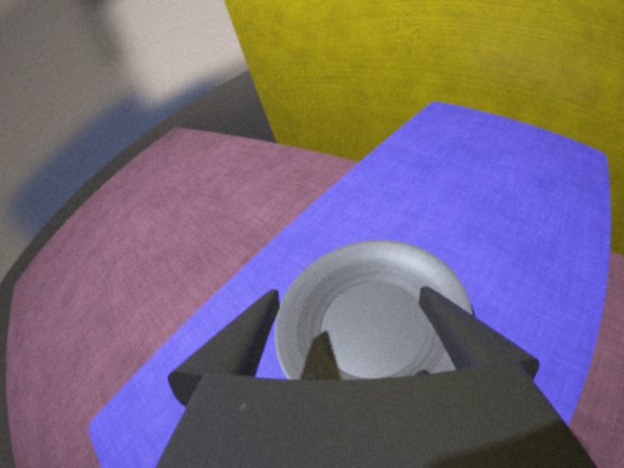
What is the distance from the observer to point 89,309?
0.308m

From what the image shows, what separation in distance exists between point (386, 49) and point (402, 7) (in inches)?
4.34

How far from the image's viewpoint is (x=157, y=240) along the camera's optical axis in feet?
1.187

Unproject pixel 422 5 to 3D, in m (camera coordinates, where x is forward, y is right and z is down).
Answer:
(0.381, 0.203, -0.439)

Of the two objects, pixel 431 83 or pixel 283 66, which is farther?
pixel 283 66

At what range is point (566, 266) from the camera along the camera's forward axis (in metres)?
0.173

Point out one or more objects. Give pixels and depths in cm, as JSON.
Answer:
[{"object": "plate", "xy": [365, 314], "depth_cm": 20.6}]

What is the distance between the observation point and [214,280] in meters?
0.279

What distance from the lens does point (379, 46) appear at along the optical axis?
0.515 m

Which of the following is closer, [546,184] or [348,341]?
[348,341]

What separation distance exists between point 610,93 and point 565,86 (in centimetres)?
9.3

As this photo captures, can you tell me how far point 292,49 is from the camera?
0.679 meters

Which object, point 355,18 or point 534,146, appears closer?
point 534,146

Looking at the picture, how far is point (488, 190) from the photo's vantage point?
25.8cm

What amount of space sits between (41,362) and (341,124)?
2.943 feet

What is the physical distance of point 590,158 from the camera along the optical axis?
0.240m

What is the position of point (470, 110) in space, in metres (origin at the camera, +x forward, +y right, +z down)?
(0.380, 0.258, -0.205)

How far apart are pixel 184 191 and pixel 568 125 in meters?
0.705
